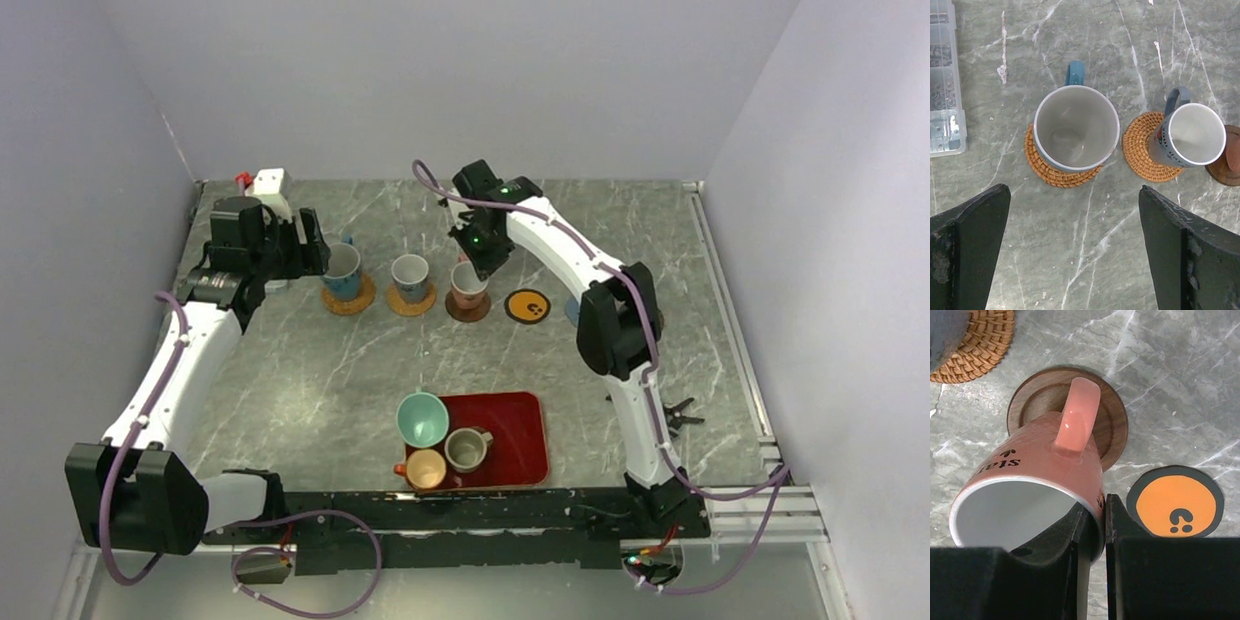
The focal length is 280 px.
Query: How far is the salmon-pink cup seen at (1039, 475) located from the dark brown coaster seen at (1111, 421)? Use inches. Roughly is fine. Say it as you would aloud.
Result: Four inches
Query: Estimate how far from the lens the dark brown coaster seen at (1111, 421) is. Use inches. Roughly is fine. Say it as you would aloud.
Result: Eight inches
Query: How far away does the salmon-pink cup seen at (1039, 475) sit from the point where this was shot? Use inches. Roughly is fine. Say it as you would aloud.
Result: Four inches
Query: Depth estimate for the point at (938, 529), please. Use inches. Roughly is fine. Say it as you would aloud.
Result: Eleven inches
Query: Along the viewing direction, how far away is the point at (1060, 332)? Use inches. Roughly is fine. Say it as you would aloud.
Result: Seven inches
